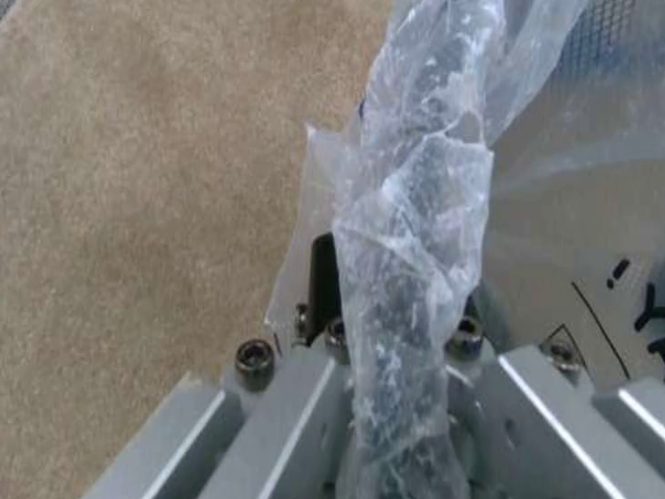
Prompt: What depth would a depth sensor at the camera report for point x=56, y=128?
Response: 41.5 cm

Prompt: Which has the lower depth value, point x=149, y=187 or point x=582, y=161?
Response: Point x=582, y=161

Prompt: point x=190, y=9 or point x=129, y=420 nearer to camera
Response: Point x=129, y=420

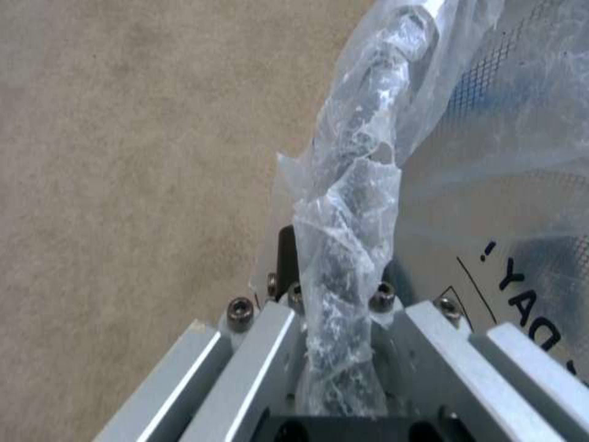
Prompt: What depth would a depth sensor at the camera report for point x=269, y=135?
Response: 51.1 cm

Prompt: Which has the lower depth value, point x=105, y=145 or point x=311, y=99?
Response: Point x=105, y=145

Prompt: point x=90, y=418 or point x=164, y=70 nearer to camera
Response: Point x=90, y=418

